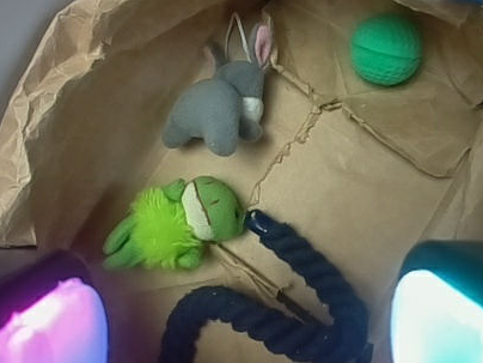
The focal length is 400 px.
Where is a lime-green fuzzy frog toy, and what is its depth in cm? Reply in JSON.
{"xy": [172, 225], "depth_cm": 20.9}
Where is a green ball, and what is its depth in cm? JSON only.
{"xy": [386, 49], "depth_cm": 21.2}
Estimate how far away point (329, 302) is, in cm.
20.0
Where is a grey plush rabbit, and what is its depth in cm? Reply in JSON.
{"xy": [219, 106], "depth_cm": 20.9}
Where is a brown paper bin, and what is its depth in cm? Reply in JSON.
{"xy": [77, 49], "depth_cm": 18.7}
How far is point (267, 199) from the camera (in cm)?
23.5
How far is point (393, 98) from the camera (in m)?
0.24
